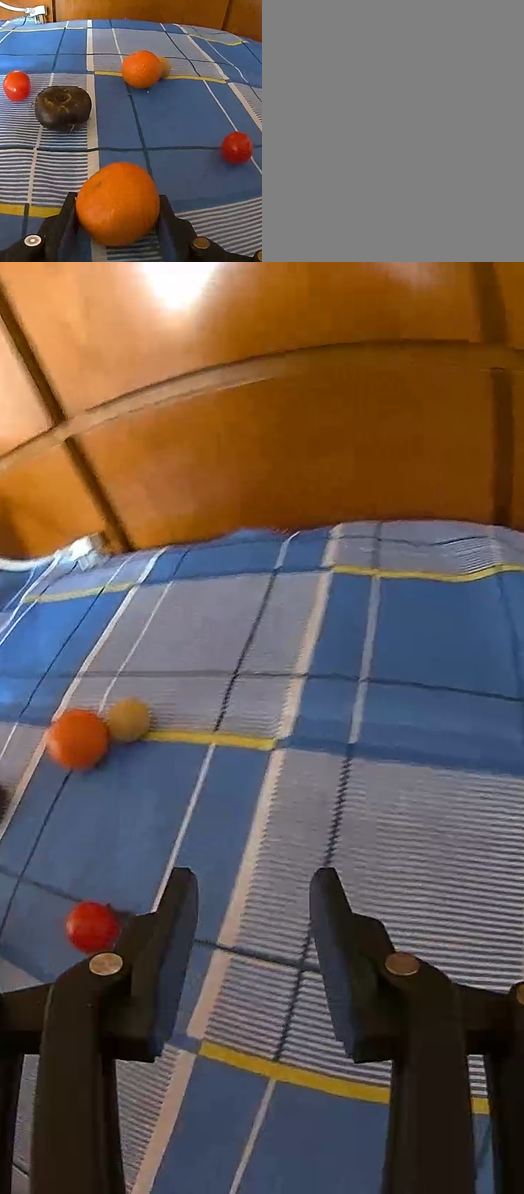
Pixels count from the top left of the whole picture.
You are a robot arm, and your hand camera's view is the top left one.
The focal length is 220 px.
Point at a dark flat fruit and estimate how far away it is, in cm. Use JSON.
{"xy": [63, 108], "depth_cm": 14.5}
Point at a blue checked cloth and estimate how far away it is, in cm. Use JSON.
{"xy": [224, 215], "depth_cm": 12.3}
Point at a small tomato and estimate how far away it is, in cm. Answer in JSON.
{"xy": [16, 85], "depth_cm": 17.1}
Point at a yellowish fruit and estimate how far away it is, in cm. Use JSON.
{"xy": [165, 66], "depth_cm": 22.4}
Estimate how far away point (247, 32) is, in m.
0.439
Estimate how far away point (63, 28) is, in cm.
32.3
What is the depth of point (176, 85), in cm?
22.5
